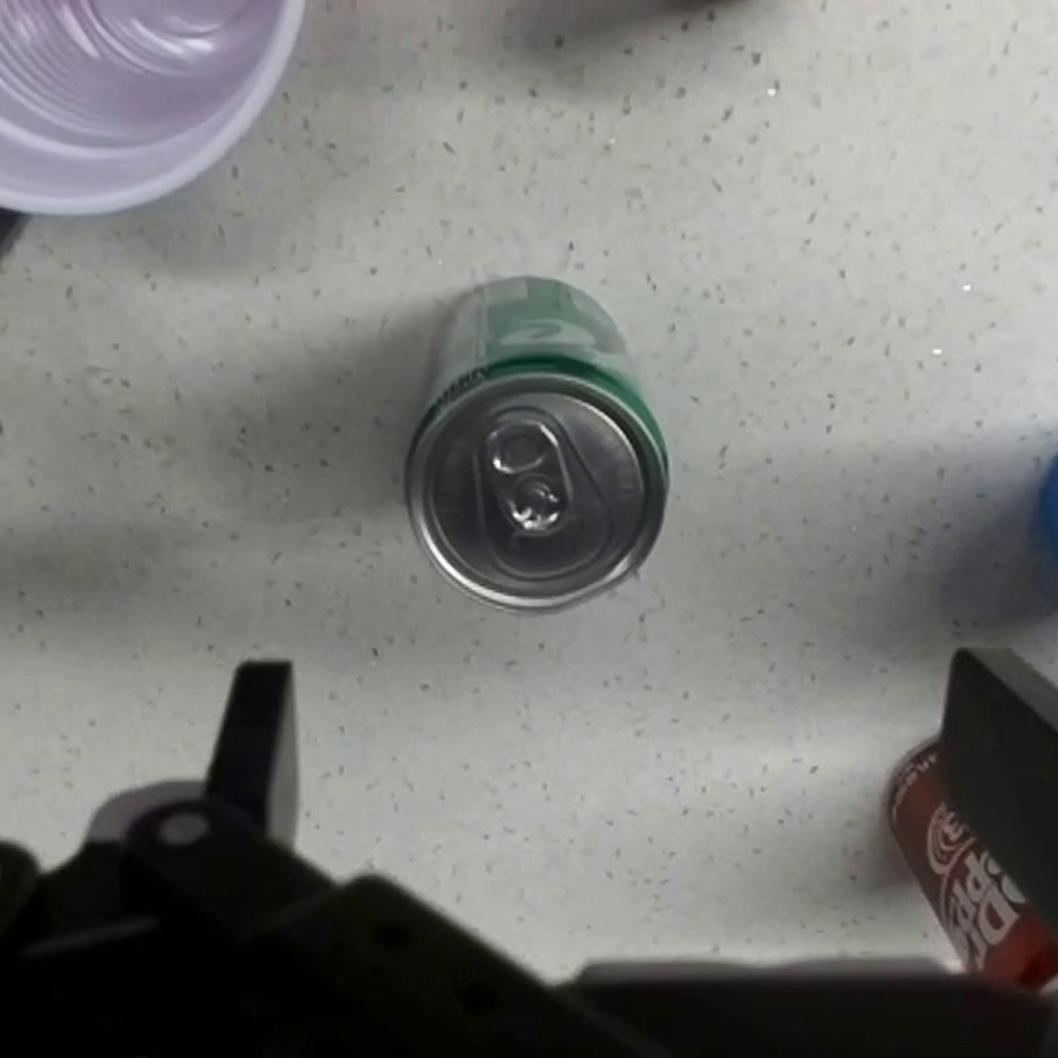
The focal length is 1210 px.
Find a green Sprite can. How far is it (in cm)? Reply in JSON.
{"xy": [540, 451], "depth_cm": 25.1}
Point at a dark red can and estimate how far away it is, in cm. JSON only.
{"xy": [1010, 949], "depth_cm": 32.0}
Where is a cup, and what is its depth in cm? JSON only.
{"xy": [63, 96], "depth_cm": 25.0}
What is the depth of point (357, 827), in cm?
42.4
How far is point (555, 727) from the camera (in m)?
0.40
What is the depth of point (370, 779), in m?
0.41
